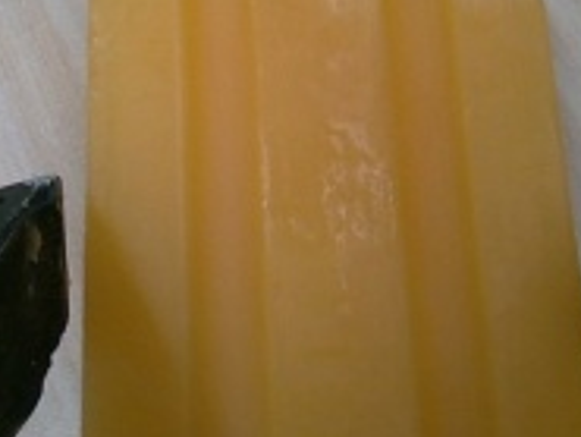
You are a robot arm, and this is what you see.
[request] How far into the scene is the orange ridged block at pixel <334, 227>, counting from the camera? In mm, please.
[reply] 100 millimetres
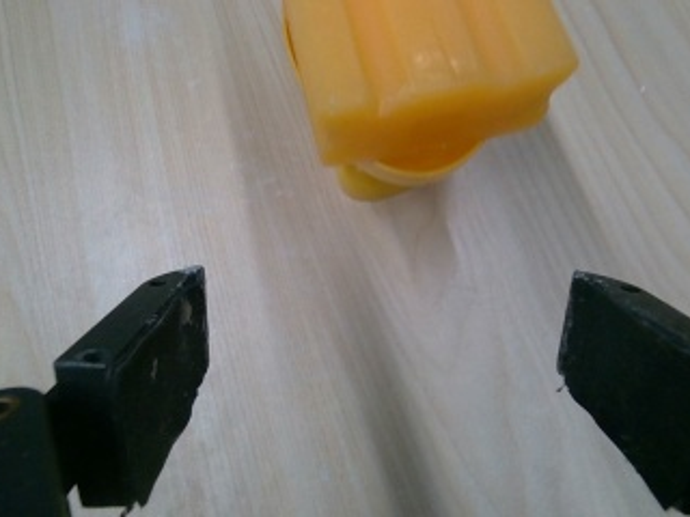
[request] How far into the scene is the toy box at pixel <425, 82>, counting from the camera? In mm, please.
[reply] 119 millimetres
